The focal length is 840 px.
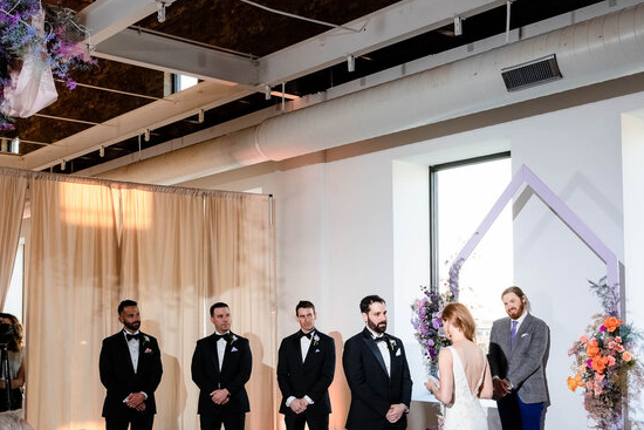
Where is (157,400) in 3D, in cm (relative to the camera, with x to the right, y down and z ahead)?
(-161, 182, 820)

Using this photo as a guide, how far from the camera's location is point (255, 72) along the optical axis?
26.1ft

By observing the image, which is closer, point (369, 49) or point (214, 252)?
point (369, 49)

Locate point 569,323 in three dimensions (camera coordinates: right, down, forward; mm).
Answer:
(1931, 847, 6385)

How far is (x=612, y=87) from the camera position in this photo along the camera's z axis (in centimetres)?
630

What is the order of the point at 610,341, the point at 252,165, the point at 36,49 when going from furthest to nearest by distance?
the point at 252,165 > the point at 610,341 > the point at 36,49

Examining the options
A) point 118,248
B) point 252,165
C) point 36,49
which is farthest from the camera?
point 252,165

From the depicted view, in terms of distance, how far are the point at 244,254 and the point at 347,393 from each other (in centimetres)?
188

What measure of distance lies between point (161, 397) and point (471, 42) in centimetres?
447

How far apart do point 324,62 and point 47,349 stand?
11.7ft

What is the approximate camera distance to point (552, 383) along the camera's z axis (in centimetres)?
646

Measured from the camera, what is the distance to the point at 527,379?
631cm

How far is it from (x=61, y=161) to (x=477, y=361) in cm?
805

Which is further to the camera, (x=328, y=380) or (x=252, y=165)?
(x=252, y=165)

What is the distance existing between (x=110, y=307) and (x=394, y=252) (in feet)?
9.12

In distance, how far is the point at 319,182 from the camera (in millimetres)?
8921

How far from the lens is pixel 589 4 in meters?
6.23

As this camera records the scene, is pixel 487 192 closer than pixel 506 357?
No

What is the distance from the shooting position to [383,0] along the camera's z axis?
23.8 feet

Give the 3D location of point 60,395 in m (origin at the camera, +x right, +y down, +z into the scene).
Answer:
(-2.38, 1.65, 7.66)

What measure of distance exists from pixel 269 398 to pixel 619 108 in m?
4.81

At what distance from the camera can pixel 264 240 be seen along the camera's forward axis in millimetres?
9308

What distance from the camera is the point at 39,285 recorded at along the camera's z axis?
303 inches
